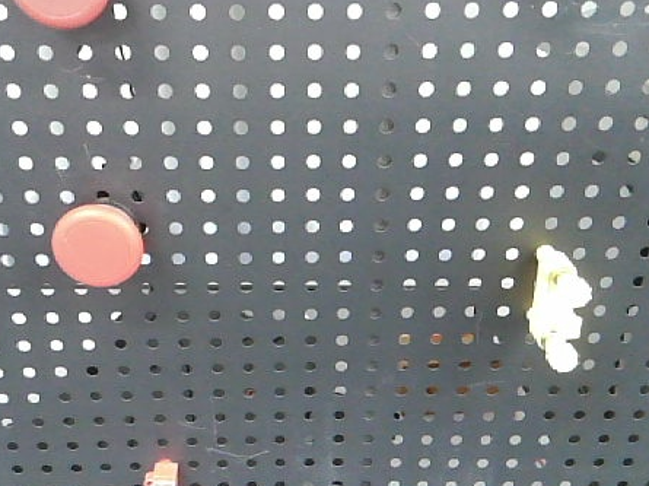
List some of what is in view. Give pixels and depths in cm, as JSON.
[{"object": "black perforated pegboard panel", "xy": [172, 273], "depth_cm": 34.2}, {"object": "yellow-white contact block", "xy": [560, 291], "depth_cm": 30.9}]
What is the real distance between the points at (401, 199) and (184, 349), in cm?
13.1
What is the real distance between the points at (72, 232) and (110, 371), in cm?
8.9
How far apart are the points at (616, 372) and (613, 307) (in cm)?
3.9
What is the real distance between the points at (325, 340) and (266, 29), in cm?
15.2
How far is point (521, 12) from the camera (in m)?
0.29
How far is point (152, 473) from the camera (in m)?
0.39
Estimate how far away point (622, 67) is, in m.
0.30
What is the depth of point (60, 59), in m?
0.30
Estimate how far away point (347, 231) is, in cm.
33.5
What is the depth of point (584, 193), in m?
0.33
